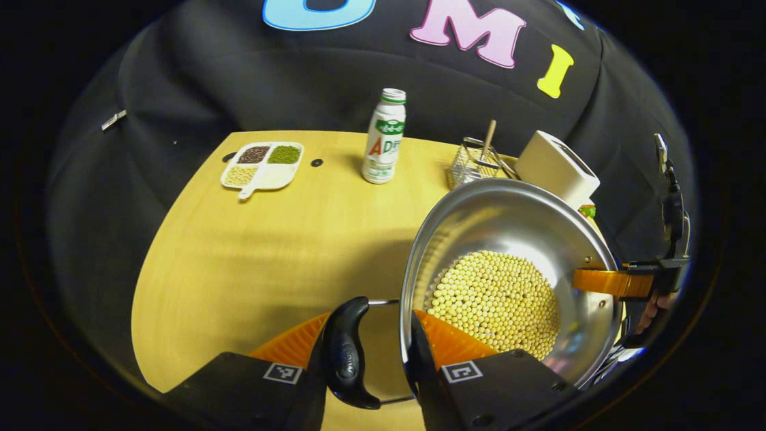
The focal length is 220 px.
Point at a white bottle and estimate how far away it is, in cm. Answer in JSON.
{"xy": [385, 135], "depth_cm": 33.4}
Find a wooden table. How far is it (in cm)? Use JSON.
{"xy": [262, 251], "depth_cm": 29.2}
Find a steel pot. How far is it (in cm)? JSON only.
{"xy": [515, 230], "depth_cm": 21.4}
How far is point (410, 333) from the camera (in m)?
0.10
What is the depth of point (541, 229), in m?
0.20
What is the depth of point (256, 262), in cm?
27.8
